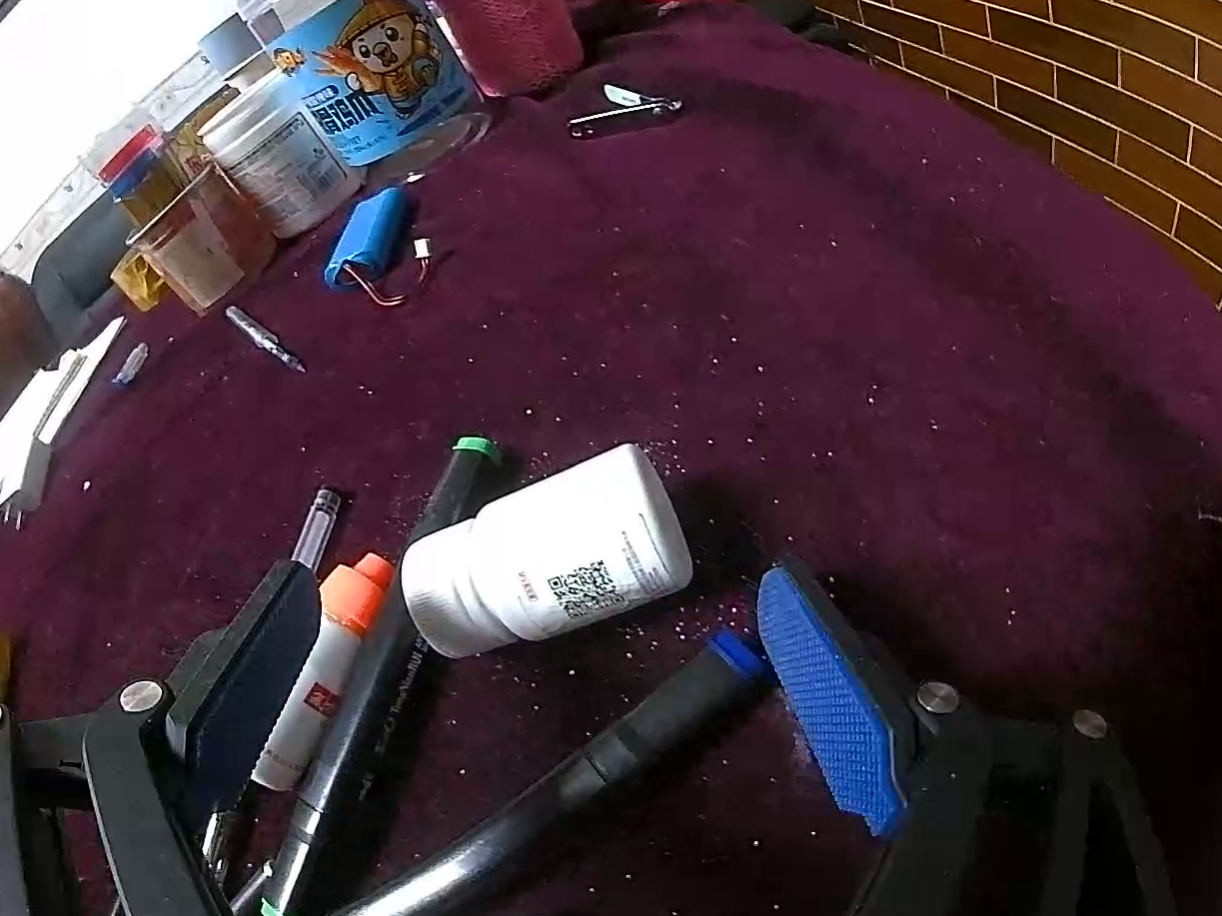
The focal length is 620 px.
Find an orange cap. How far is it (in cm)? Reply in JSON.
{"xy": [356, 593], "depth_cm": 15.0}
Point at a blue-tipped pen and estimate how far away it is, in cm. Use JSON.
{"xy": [579, 760], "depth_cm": 10.1}
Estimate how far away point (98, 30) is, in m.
1.10
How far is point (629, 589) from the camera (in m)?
0.11
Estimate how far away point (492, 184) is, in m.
0.30
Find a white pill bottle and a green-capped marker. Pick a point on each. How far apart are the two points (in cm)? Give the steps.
White pill bottle: pixel (549, 554), depth ≈ 11.7 cm
Green-capped marker: pixel (390, 669), depth ≈ 13.6 cm
Gap across the image ≈ 5.1 cm
Depth gap = 13.6 - 11.7 = 1.9 cm
Total distance = sqrt(gap across the image^2 + depth gap^2) = sqrt(5.1^2 + 1.9^2) = 5.4 cm
